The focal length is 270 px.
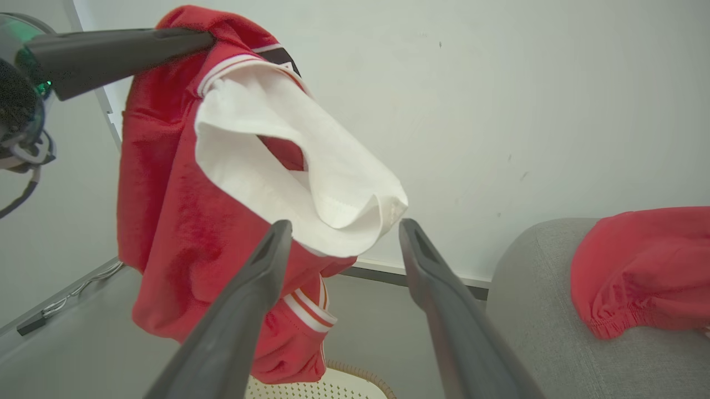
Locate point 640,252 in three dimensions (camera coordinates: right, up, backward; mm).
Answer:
(281, -30, -249)

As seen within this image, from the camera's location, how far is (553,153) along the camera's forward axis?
1.656ft

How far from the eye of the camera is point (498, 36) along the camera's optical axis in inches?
17.80

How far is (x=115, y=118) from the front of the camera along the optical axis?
0.795m

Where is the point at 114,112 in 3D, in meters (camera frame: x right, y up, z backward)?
(-0.736, 0.335, -0.790)

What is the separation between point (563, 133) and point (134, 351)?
1079mm

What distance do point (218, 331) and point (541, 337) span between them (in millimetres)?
355

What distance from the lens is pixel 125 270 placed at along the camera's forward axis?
3.047 ft

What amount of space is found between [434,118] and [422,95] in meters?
0.051

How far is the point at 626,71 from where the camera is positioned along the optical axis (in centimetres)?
41.3

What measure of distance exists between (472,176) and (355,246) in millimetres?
505

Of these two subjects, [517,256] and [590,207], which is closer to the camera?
[517,256]

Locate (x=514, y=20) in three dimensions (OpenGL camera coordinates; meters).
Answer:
(0.270, 0.341, -0.435)

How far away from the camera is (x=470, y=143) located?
54.6 centimetres

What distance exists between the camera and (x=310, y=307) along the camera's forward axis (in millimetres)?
204

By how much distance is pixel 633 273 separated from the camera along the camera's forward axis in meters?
0.231

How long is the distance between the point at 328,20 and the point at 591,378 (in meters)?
0.676

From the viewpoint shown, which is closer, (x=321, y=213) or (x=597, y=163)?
(x=321, y=213)

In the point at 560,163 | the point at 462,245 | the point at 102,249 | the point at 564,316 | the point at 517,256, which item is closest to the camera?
the point at 564,316

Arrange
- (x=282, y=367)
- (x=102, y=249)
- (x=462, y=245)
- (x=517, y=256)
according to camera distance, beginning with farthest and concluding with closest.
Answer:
(x=102, y=249) → (x=462, y=245) → (x=517, y=256) → (x=282, y=367)

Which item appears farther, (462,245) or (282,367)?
(462,245)

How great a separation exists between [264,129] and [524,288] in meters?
0.394

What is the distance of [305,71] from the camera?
58.9cm
